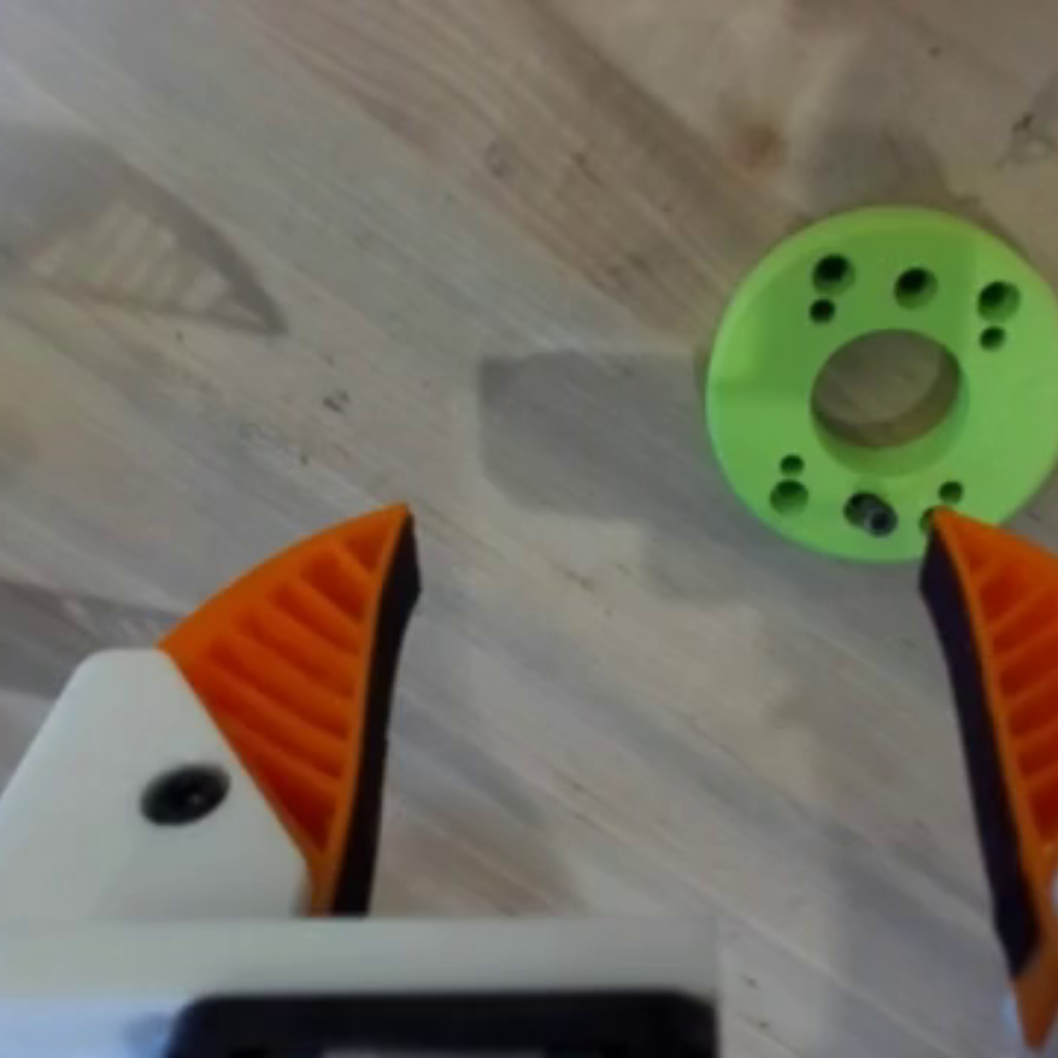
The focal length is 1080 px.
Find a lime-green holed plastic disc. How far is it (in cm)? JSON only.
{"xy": [886, 268], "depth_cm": 25.4}
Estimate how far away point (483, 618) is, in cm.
32.9
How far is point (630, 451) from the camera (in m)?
0.301
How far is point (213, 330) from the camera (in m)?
0.297
